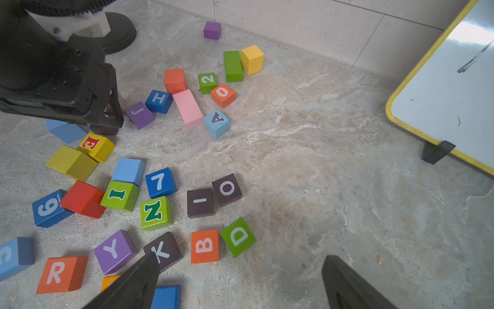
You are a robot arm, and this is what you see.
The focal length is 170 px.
<question>What is the pink block at (188,108)'s position relative to the fingertips, in the tool frame?
A: left 8 centimetres; up 4 centimetres; forward 21 centimetres
B: right 8 centimetres; down 4 centimetres; forward 21 centimetres
C: left 8 centimetres; down 4 centimetres; forward 21 centimetres
D: right 8 centimetres; up 4 centimetres; forward 21 centimetres</question>
<answer>A</answer>
<question>For alignment with the plain yellow block at (70,161), what lateral step should the arm take?
A: left 21 centimetres
B: right 21 centimetres</question>
<answer>A</answer>
<question>After a 30 centimetres push forward along its pointing axis, is the end effector still shy of the plain yellow block at (70,161)?
A: Yes
B: No</question>
<answer>B</answer>
